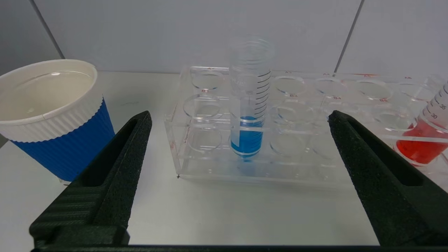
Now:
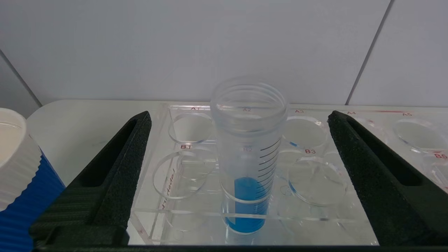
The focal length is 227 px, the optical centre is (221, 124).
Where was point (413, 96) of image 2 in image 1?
[373, 61]
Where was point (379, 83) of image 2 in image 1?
[348, 50]
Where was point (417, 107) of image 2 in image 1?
[376, 70]
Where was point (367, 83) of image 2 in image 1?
[338, 50]
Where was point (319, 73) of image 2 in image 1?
[302, 40]
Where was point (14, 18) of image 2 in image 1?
out of view
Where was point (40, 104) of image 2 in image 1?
hidden
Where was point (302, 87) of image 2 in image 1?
[289, 52]
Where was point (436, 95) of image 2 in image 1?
[389, 61]
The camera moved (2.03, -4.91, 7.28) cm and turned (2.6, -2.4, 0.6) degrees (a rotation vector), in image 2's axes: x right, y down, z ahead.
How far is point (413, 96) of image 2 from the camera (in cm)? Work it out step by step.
Same point in image 1: (373, 61)
Lens distortion: small
Corrected for the turn = (373, 61) rotated by (-2.6, 2.4, -0.6) degrees = (385, 69)
Shift in x = 385 − 413 = -28 px
Pixels from centre = 385 − 221 = 164 px
Depth = (focal length × move right − pixels from centre × move ahead) / shift = (227 × 2.03 − 164 × 7.28) / (-28) = (460.81 − 1193.92) / (-28) = -733.11 / (-28) = 26.2 cm
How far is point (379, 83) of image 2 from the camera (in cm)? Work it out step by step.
Same point in image 1: (348, 50)
Lens distortion: small
Corrected for the turn = (348, 50) rotated by (-2.6, 2.4, -0.6) degrees = (358, 58)
Shift in y = 58 − 83 = -25 px
Pixels from centre = 58 − 124 = -66 px
Depth = (focal length × move down − pixels from centre × move ahead) / shift = (227 × (-4.91) − (-66) × 7.28) / (-25) = (-1114.57 − (-480.48)) / (-25) = -634.09 / (-25) = 25.4 cm
